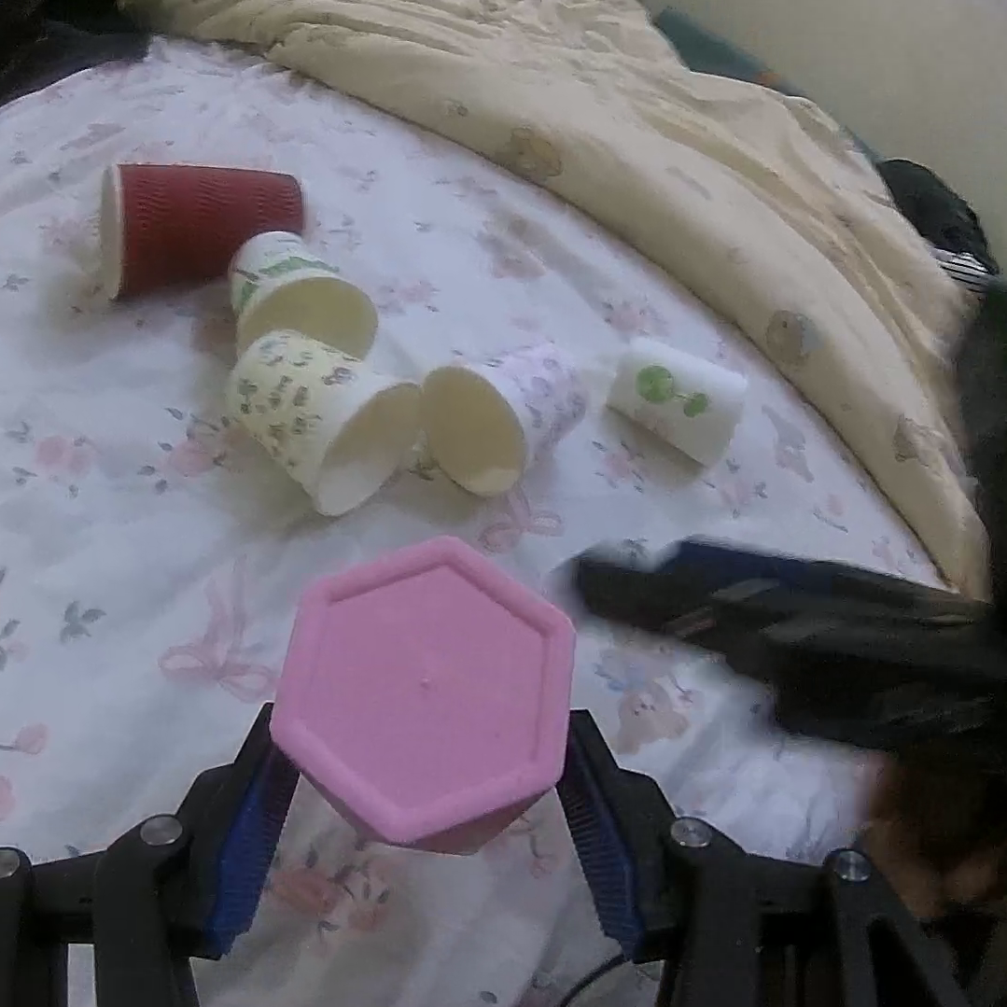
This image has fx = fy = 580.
> how wide is the pink hexagonal cup at x=423, y=693, more than 0.07 meters? Answer yes or no.
No.
> Of the two, the pink hexagonal cup at x=423, y=693 and the red cup at x=169, y=222, which one is farther back?
The red cup.
